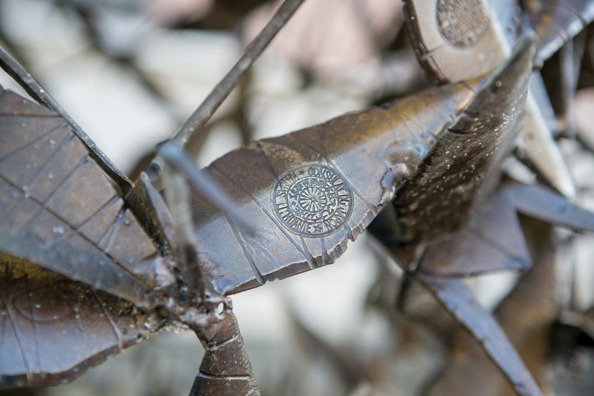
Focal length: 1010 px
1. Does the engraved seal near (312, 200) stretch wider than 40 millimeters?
no
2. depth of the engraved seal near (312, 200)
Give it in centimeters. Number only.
31.5
